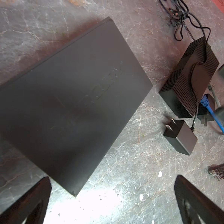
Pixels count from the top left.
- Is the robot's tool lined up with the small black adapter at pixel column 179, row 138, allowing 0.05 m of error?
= no
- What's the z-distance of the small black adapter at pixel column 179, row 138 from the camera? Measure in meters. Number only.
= 0.201
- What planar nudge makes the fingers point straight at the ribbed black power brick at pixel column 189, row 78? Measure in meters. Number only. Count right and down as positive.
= [0.141, -0.036]
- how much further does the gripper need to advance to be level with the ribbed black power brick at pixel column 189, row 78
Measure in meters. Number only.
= 0.166
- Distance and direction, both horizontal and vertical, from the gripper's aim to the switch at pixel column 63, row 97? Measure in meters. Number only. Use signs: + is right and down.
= [-0.044, -0.046]
